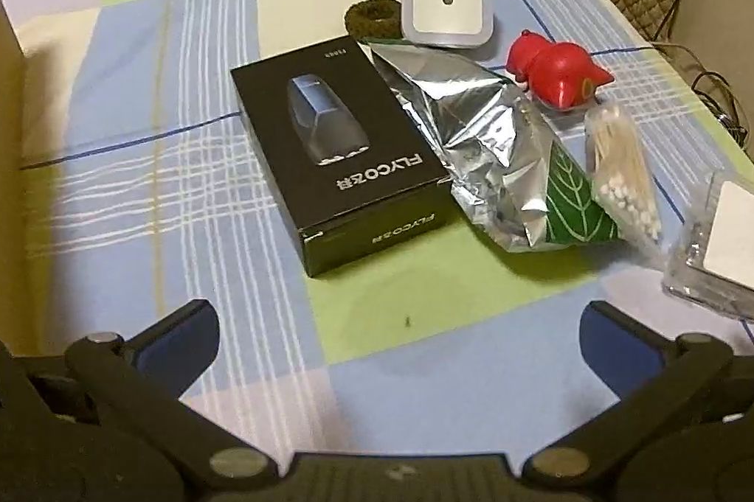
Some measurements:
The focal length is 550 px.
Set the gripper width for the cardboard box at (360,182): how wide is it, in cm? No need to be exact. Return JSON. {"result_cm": 8}
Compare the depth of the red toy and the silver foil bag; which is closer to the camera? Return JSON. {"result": "silver foil bag"}
